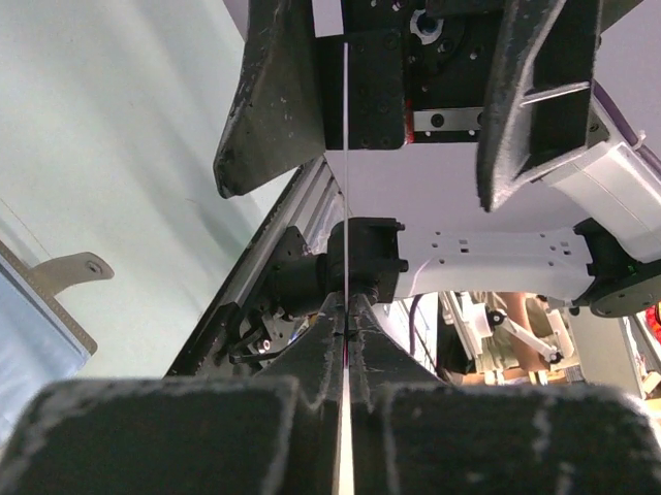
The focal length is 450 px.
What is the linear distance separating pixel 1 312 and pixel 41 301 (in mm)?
22

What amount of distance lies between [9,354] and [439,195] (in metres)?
0.633

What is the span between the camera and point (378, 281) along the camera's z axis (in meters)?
0.419

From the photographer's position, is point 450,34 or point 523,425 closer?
point 523,425

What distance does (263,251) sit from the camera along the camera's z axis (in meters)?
0.504

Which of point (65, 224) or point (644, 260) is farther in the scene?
point (644, 260)

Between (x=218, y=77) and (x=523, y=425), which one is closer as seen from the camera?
(x=523, y=425)

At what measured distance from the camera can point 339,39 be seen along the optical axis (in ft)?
0.618

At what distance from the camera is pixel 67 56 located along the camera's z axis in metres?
0.345

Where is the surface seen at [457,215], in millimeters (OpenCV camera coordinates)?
(220, -56, 760)

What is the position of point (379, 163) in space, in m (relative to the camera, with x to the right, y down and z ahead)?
(0.083, -0.140, 0.738)

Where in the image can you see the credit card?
(346, 206)

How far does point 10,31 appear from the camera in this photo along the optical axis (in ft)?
1.016

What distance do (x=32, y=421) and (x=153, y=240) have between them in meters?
0.361

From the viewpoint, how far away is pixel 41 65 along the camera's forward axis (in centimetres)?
32.4

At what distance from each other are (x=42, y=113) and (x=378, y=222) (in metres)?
0.287

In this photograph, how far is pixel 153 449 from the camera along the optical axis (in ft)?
0.104

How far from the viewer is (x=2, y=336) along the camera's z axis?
0.788ft
